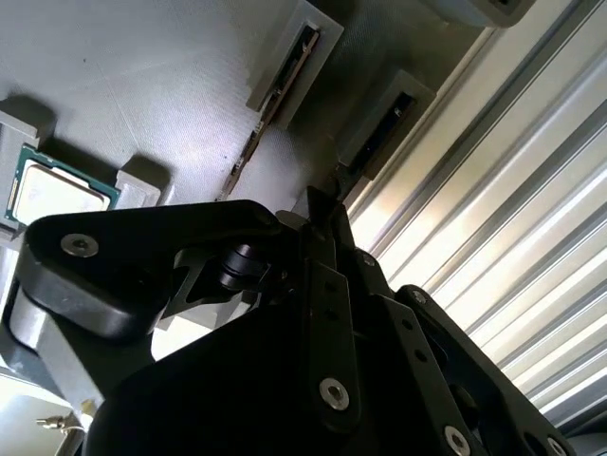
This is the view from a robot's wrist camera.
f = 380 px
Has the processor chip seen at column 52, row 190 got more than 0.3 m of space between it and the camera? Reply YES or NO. NO
